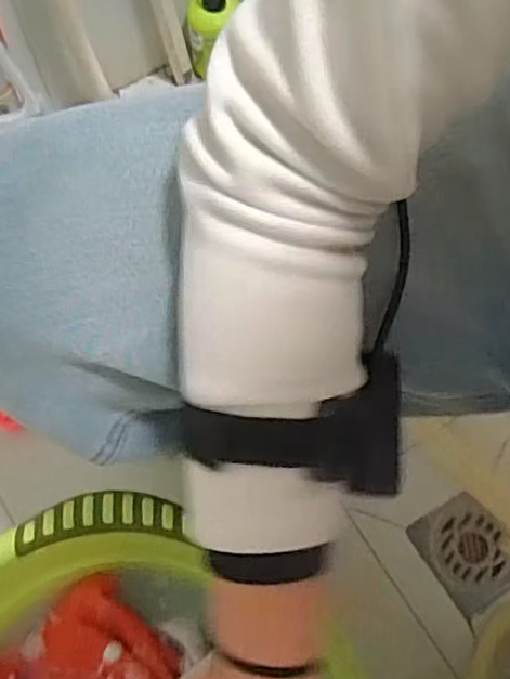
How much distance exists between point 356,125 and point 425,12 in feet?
0.136

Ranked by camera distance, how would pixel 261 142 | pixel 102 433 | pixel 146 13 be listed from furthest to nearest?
1. pixel 146 13
2. pixel 102 433
3. pixel 261 142

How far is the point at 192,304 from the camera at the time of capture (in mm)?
287

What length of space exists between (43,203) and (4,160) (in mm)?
31

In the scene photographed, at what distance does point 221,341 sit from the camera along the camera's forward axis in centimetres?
27.1

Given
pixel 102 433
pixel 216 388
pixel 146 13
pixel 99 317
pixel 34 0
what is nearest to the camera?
pixel 216 388

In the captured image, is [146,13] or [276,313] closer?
[276,313]

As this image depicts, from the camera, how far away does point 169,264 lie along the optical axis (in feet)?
1.051

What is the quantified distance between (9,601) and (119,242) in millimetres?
418

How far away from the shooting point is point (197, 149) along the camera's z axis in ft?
0.871

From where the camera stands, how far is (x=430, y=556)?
0.742 metres

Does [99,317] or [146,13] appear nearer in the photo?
[99,317]

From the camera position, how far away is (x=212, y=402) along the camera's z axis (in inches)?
11.07

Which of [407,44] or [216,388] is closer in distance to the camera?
[407,44]

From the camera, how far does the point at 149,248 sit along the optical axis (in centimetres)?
31.6

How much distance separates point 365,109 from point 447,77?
2.7 centimetres

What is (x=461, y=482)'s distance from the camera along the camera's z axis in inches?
29.56

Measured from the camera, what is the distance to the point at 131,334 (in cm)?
31.8

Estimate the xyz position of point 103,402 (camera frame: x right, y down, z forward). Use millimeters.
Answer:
(-77, 32, 352)

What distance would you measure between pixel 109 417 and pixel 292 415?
0.420ft

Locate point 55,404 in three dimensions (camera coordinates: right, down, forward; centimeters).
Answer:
(-9.8, 3.2, 34.2)

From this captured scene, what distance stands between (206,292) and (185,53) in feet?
2.381

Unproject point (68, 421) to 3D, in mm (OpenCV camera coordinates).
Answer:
(-94, 41, 352)
